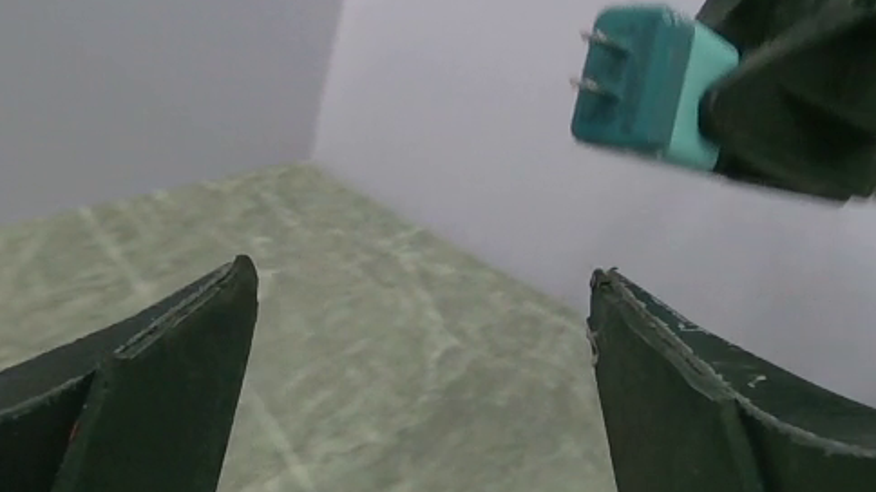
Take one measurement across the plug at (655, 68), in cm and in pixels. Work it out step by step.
Physical size ≈ 4.0 cm
Edge pixels: (638, 154), (668, 7)
Size in the image = sqrt((668 - 638)^2 + (154 - 7)^2) = 150 px
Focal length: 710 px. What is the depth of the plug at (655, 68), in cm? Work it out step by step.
Distance = focal length * physical size / size in the image = 710 * 4.0 / 150 = 18.9 cm
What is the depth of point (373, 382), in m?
0.611
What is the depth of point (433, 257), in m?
0.849
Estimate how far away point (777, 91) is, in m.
0.222
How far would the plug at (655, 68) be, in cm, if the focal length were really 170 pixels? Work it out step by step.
Distance = focal length * physical size / size in the image = 170 * 4.0 / 150 = 4.5 cm
